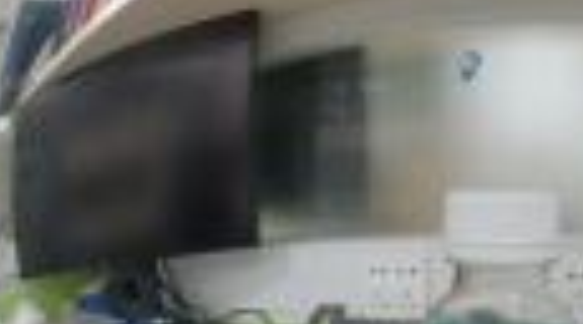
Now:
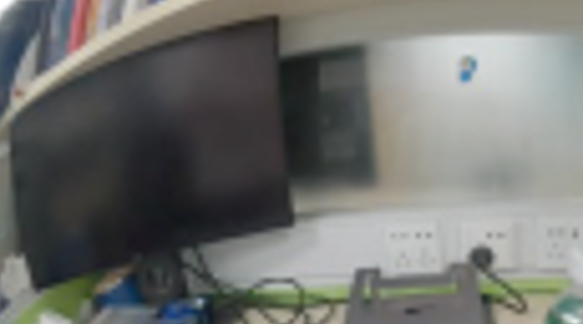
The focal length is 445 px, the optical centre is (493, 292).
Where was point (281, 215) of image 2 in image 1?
[244, 234]
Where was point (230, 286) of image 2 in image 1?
[201, 311]
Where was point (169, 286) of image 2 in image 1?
[144, 302]
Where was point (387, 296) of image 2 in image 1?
out of view
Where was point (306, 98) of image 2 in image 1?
[291, 105]
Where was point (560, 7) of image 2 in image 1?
out of view
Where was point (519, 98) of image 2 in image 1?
[534, 101]
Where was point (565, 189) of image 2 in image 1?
out of view
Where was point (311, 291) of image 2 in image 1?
out of view
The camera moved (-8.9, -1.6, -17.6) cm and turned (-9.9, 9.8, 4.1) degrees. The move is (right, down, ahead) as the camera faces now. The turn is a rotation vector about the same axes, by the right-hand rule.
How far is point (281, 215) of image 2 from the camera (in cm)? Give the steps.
In image 1: (244, 234)
Lens distortion: too large to triangulate
Depth ~ 59.3 cm
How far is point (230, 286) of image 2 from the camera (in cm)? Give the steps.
In image 1: (201, 311)
Lens distortion: too large to triangulate
Depth ~ 68.7 cm
